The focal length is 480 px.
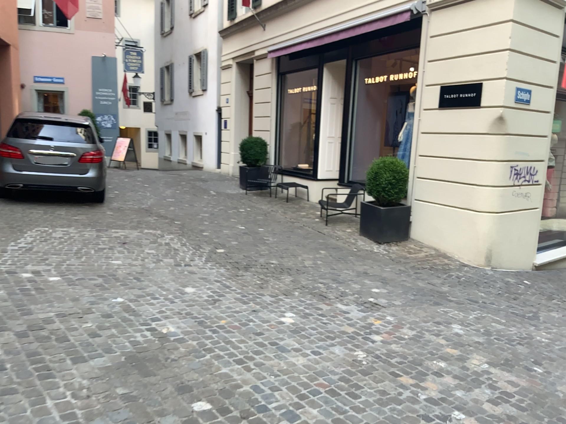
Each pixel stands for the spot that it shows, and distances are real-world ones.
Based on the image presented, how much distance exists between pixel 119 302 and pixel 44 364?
3.94ft

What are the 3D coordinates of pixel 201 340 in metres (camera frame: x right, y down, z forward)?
(-0.55, 0.92, 3.41)

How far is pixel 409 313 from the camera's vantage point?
4.72m

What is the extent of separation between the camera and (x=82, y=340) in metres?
3.16

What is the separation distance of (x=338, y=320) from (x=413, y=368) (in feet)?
3.14

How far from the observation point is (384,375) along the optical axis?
10.6ft

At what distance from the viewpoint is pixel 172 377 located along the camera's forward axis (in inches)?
111

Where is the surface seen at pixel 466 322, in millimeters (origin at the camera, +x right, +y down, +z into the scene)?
(1831, 1074, 4641)

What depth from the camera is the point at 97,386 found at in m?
2.60

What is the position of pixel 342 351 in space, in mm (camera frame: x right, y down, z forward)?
(481, 1040, 3566)

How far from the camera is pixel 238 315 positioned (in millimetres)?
4008

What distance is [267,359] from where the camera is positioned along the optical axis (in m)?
3.23

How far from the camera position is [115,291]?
4242 millimetres

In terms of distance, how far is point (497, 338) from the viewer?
4.30 m

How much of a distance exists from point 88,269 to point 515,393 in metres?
3.94
